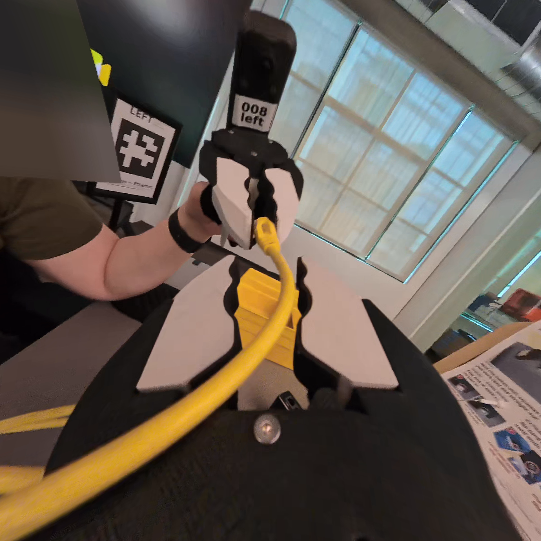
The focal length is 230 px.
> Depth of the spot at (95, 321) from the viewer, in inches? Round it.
15 inches
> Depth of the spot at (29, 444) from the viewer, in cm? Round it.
23 centimeters
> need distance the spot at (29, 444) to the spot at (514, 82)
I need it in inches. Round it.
129 inches
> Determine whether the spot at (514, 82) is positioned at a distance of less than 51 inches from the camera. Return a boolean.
False
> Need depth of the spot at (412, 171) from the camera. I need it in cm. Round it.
279 centimeters
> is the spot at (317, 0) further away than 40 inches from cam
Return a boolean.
True
